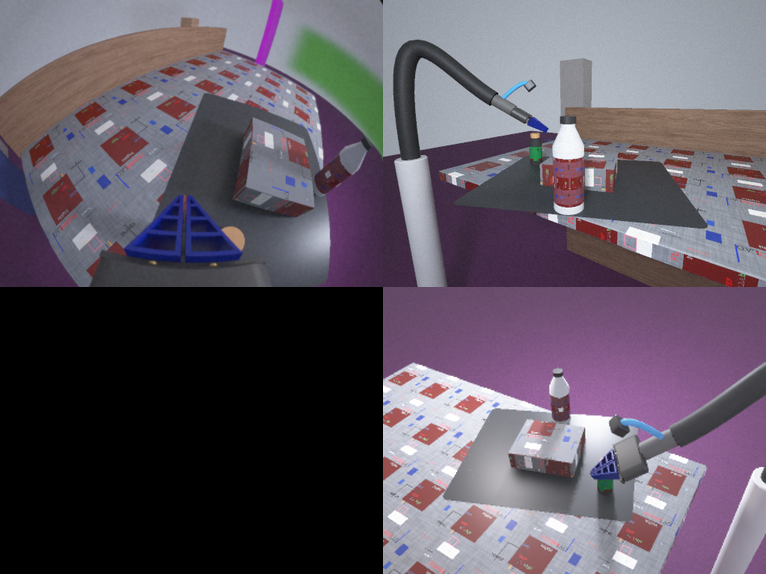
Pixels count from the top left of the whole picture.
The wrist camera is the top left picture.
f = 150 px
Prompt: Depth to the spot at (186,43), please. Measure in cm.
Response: 61.6 centimeters

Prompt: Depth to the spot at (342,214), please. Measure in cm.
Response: 94.0 centimeters

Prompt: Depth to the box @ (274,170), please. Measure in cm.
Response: 23.4 centimeters

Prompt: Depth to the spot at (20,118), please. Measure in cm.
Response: 20.5 centimeters

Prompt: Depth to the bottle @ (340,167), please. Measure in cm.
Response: 20.2 centimeters

